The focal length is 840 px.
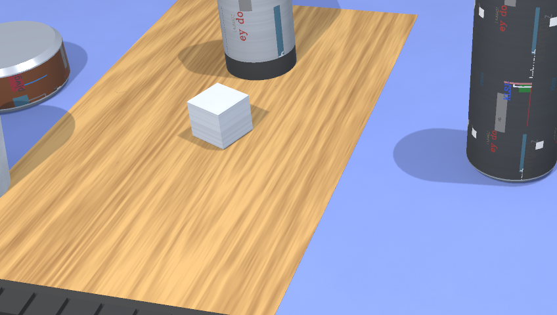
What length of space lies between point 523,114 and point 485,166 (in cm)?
4.4

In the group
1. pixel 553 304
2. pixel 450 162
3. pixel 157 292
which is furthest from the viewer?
pixel 450 162

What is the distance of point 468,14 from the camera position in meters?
0.670

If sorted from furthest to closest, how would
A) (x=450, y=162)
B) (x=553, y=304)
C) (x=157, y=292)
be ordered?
(x=450, y=162) > (x=157, y=292) > (x=553, y=304)

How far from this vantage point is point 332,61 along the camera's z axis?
62.6cm

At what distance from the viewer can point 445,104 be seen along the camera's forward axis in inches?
22.26

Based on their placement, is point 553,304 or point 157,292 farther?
point 157,292

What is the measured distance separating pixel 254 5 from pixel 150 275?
216 mm

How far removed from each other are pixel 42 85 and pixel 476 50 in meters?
0.315

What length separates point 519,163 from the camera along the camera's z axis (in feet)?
1.569

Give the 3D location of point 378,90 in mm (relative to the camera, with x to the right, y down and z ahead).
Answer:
(70, -47, 587)

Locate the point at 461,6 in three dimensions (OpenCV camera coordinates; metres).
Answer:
(0.149, -0.123, 0.682)

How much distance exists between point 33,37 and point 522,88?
362 millimetres

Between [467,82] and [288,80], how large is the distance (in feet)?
0.418

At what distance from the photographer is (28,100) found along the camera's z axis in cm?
60.3

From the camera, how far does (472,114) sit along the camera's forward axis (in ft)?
1.587

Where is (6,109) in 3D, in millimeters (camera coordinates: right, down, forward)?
(-195, -35, 602)

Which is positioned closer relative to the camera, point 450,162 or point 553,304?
point 553,304

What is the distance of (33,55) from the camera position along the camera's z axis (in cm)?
60.0

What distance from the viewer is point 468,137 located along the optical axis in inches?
19.62

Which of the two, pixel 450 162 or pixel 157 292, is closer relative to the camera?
pixel 157 292

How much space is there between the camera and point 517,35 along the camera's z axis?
0.433 meters

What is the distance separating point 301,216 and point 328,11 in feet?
0.868
